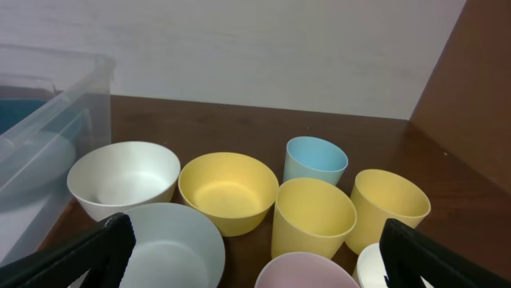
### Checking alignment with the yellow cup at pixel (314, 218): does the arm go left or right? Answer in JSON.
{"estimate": "right"}

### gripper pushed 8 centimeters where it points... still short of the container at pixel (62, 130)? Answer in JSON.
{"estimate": true}

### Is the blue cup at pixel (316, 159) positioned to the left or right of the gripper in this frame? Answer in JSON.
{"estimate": "right"}

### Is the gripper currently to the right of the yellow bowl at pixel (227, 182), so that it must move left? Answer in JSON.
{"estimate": true}

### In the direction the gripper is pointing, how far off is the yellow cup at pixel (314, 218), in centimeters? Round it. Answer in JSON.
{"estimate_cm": 15}

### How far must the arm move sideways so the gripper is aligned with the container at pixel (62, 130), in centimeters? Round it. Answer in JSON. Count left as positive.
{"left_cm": 19}

